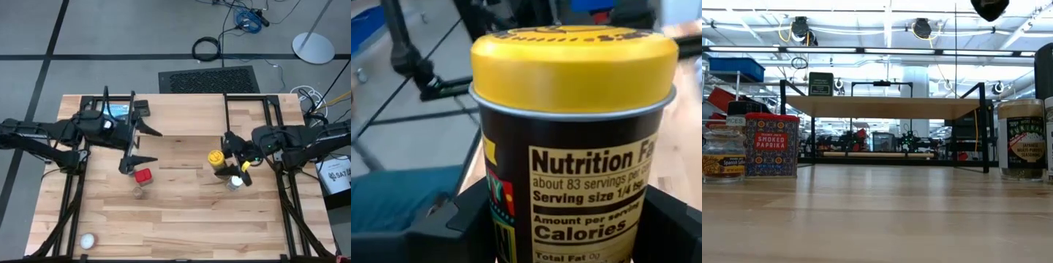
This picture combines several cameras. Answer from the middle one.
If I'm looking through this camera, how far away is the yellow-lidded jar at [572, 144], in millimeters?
About 53 mm.

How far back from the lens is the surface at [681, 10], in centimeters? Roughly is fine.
About 160 cm.

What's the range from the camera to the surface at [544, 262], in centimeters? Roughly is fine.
About 7 cm.

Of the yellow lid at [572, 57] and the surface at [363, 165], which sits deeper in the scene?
The surface at [363, 165].

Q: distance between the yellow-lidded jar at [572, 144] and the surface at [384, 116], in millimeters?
About 2872 mm.

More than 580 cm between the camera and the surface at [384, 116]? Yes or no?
No.

